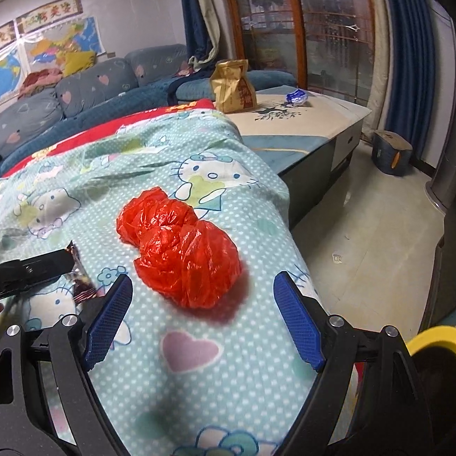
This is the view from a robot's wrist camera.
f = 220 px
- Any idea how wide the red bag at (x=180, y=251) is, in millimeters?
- Approximately 56 millimeters.
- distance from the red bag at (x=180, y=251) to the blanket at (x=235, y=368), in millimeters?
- Roughly 81 millimeters.
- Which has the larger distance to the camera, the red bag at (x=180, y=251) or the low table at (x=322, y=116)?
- The farther one is the low table.
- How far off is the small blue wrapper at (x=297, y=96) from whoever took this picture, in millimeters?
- I'd say 871 millimeters.
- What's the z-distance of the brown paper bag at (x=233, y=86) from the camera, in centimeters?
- About 78.4 centimeters from the camera.
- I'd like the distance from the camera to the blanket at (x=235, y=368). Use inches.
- Maybe 4.3 inches.
